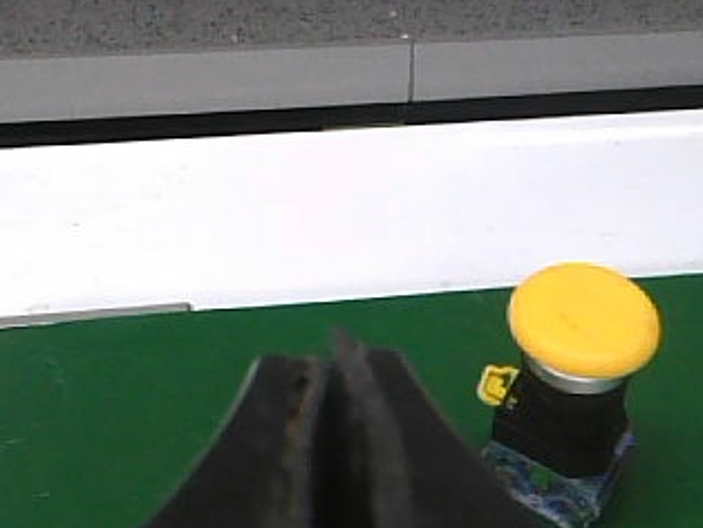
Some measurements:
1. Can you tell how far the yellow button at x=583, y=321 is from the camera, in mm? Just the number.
289
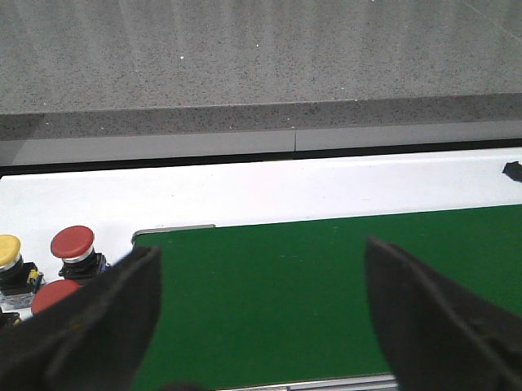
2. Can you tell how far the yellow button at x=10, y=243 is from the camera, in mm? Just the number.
366
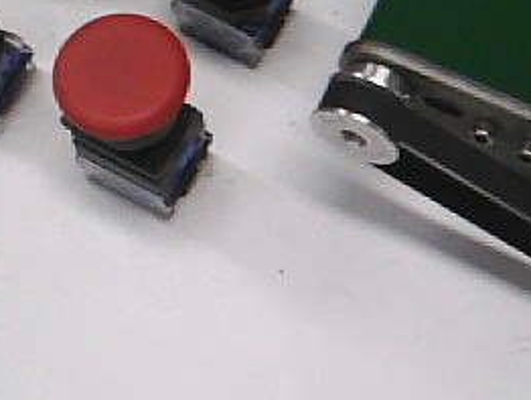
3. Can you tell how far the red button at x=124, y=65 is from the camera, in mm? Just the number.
273
